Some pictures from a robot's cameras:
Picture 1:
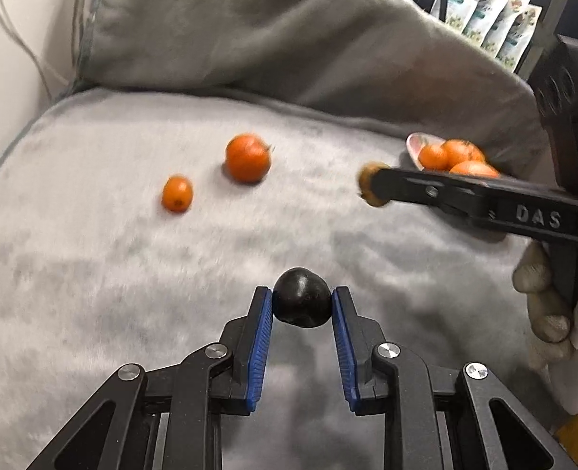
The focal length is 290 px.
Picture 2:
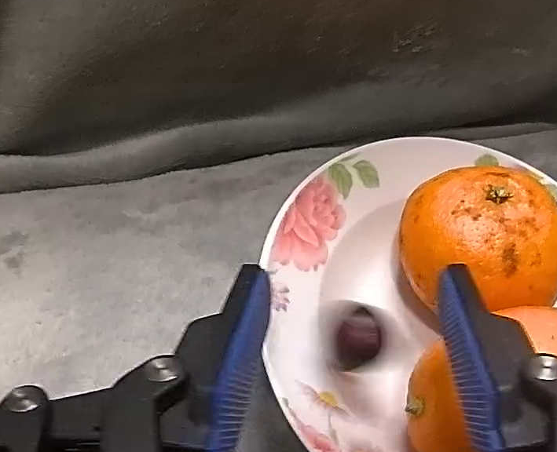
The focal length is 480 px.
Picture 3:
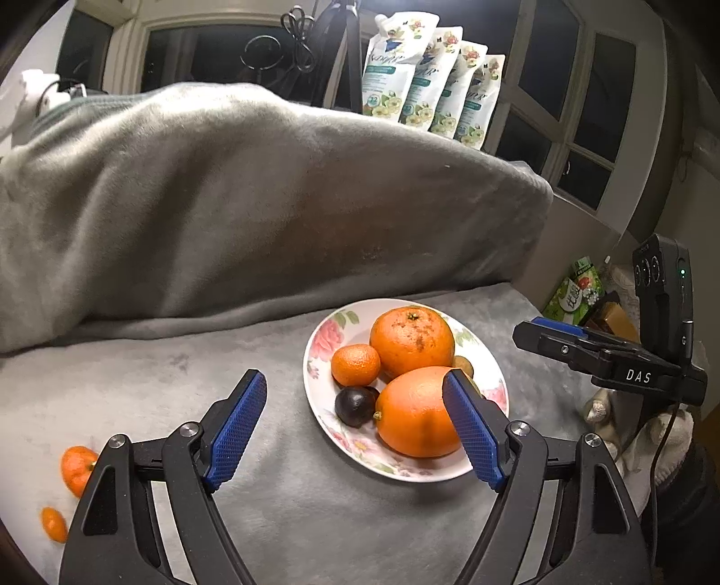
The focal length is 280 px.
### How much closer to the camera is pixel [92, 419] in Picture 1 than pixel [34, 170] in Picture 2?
0.163 m

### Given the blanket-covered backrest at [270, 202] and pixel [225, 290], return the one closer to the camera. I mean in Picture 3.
the blanket-covered backrest at [270, 202]

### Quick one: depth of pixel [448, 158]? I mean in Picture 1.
about 0.324 m

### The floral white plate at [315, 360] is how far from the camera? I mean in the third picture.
about 0.209 m

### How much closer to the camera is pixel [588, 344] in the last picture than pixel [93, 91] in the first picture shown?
0.141 m

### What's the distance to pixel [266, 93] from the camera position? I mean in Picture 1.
about 0.352 m

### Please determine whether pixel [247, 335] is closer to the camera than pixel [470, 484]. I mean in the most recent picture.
no

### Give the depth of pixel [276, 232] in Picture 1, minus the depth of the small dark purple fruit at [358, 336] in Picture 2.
0.038 m

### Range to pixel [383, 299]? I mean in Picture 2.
about 0.198 m

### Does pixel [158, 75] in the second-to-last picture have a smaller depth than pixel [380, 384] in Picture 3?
yes

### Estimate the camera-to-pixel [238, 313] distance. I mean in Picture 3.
about 0.257 m

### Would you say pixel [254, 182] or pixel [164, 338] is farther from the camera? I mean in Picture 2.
pixel [254, 182]

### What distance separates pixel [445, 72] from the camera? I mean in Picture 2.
about 0.247 m

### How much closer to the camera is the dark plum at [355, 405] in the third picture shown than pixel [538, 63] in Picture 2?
0.076 m

